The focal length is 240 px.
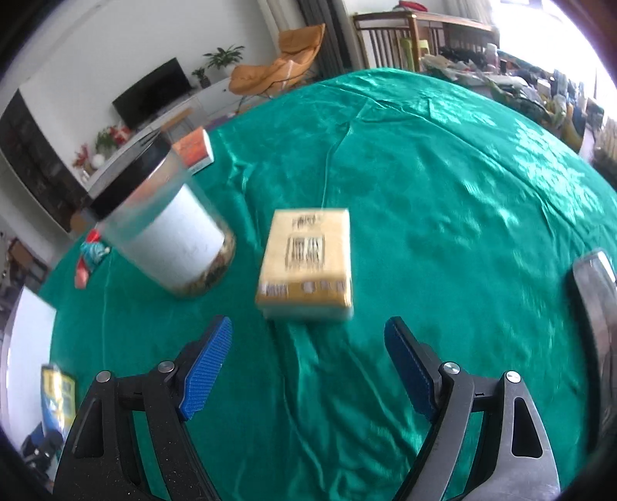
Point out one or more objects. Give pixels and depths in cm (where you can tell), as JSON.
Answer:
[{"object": "black lid", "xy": [132, 175], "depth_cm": 10.6}, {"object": "phone", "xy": [595, 292]}, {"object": "yellow tissue pack", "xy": [306, 264], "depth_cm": 13.7}]

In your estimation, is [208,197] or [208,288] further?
[208,197]

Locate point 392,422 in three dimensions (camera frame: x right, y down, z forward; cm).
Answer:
(4.6, 8.8, 9.6)

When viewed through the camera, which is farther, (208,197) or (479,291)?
(208,197)

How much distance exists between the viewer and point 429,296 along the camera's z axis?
0.13 metres

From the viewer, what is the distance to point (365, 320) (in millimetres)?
136

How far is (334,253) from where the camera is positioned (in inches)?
5.49

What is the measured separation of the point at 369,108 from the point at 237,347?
34.0 cm

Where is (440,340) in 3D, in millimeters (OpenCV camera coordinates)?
(77, 49, 115)

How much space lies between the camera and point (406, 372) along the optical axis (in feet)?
0.27

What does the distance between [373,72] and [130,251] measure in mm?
575

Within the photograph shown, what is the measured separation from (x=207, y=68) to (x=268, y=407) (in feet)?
9.45

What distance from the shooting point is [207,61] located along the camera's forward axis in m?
1.75

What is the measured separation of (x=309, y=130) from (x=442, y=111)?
0.632 feet

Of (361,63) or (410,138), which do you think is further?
(361,63)

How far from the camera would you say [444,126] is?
0.739 feet

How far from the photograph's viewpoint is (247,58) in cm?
187.6

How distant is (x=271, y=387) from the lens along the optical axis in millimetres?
127
